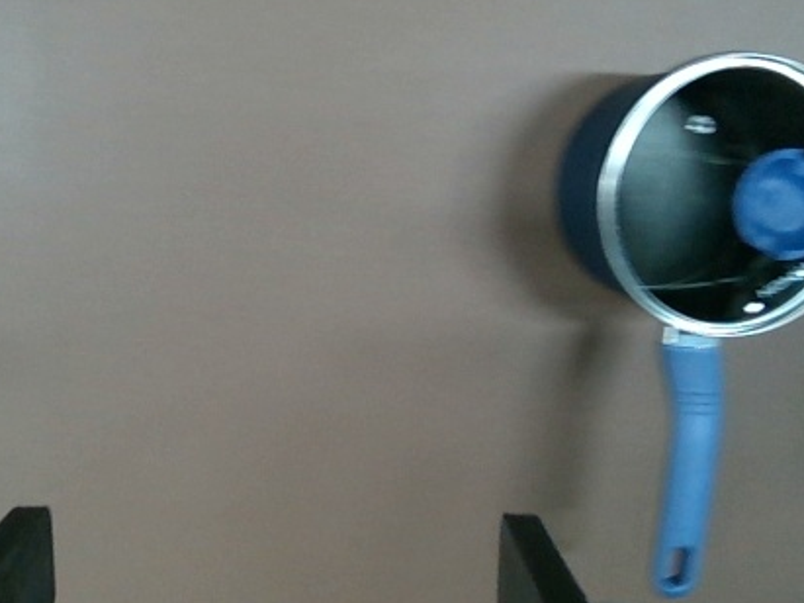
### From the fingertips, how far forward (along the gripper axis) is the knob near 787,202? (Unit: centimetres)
It's 26.0 cm.

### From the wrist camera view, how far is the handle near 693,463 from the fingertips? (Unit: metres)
0.401 m from the fingertips.

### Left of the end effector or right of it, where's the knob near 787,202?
Right, that's it.

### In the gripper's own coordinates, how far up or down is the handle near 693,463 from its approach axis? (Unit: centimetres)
Go 8.8 cm down.

